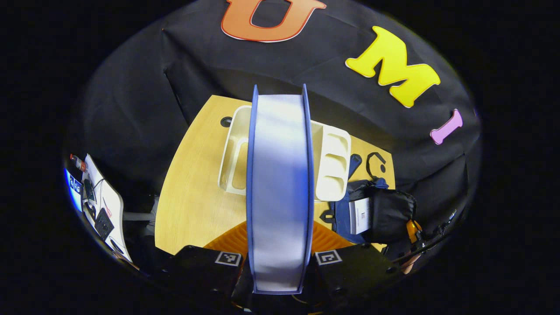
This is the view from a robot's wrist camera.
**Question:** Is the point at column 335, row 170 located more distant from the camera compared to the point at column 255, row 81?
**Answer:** No

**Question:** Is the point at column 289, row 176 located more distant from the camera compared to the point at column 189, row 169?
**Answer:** No

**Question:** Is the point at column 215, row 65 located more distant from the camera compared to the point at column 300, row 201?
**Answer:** Yes

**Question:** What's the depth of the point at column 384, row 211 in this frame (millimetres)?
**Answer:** 381mm

